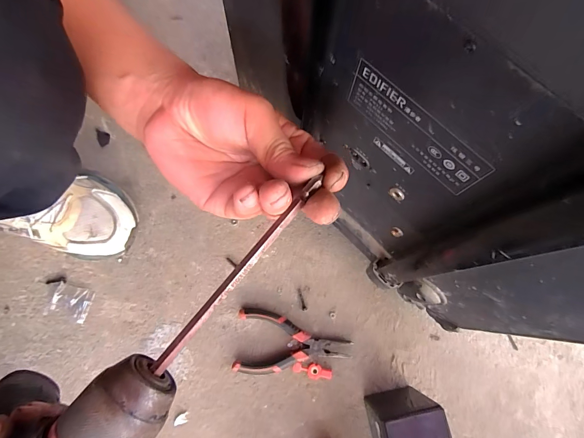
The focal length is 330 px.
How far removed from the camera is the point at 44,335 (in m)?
0.423

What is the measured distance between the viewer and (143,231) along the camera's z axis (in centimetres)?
46.1

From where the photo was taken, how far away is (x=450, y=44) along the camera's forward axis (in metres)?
0.134

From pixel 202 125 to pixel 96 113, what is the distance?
390mm

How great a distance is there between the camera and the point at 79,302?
1.426ft

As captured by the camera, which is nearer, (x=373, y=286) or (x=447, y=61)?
(x=447, y=61)

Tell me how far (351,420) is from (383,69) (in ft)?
1.305

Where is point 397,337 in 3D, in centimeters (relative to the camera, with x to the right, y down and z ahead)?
(13.7, 15.3, 43.4)

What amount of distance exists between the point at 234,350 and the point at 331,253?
0.178 meters

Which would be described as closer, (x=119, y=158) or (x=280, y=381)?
(x=280, y=381)

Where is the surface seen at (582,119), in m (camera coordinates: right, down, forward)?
(0.102, -0.035, 0.117)

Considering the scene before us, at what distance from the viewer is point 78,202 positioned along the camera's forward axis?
41.5 centimetres

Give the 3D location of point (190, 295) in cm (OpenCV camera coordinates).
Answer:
(-13.5, 10.2, 44.5)

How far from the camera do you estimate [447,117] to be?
164mm

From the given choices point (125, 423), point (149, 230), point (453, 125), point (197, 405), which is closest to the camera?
point (125, 423)

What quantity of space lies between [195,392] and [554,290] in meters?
0.389

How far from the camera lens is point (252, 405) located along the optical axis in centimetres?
41.0

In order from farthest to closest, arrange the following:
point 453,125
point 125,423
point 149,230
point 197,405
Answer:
point 149,230, point 197,405, point 453,125, point 125,423

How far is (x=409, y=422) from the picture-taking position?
32.3 cm

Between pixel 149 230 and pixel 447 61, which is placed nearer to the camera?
pixel 447 61

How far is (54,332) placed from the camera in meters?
0.425

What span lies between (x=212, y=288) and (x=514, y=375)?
1.301 ft

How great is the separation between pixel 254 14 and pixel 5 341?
483 millimetres
